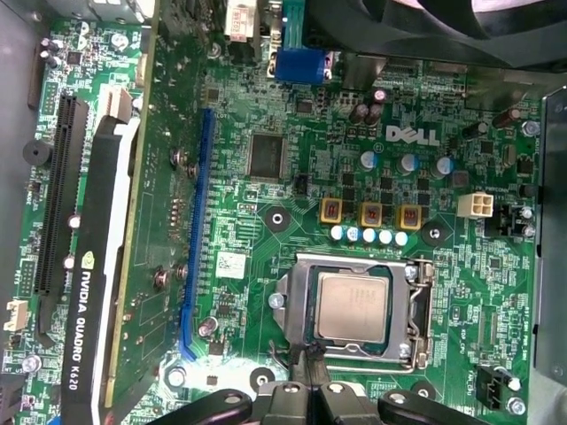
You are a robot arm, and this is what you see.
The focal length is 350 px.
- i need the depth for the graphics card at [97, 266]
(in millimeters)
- 93 millimeters
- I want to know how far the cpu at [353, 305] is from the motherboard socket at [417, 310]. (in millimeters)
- 32 millimeters
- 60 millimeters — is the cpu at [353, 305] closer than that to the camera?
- no
